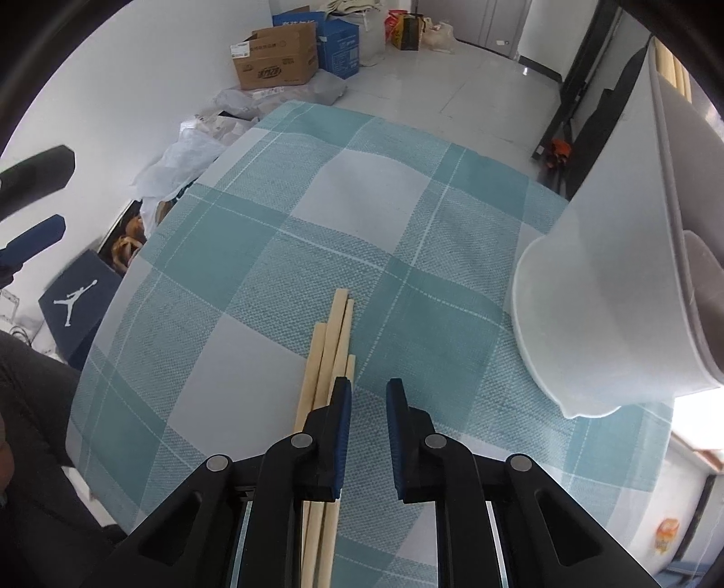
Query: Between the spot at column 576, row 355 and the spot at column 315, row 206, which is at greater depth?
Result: spot at column 315, row 206
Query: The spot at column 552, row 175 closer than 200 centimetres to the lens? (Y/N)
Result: Y
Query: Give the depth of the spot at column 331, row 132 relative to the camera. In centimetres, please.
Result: 18.4
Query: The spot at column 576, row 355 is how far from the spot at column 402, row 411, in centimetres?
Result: 7.5
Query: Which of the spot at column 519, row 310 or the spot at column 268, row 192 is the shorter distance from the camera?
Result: spot at column 519, row 310
